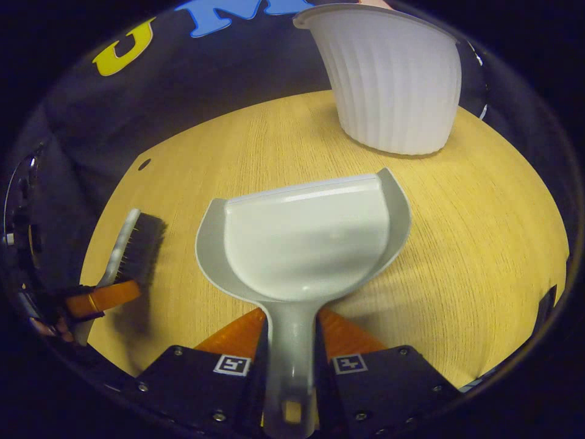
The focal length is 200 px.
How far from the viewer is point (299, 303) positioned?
0.391ft

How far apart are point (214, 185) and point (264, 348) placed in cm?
23.3

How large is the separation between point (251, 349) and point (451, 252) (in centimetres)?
17.1

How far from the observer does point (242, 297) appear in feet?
0.42

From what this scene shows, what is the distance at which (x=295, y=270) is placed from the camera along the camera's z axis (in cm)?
15.5

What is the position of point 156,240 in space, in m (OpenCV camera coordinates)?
(-0.183, 0.031, 0.215)

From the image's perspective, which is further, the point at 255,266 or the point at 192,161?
the point at 192,161

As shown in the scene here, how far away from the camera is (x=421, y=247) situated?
0.446 ft

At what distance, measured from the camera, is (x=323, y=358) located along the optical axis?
0.224ft

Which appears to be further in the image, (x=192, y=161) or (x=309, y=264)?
(x=192, y=161)

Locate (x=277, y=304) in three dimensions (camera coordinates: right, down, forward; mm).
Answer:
(-10, 65, 121)

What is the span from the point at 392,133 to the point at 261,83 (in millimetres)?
375

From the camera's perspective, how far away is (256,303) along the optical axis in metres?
0.12

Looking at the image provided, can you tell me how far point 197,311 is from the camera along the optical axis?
15.2 centimetres

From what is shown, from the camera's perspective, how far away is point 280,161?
24.5 cm

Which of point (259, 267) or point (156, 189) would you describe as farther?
point (156, 189)

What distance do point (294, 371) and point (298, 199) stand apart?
16.2cm

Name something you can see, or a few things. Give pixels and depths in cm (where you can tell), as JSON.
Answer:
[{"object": "desktop", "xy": [479, 201]}, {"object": "white ribbed garbage bin", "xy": [393, 79]}, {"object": "pale dustpan", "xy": [305, 241], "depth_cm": 16.6}, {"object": "broom", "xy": [136, 247], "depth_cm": 18.5}]
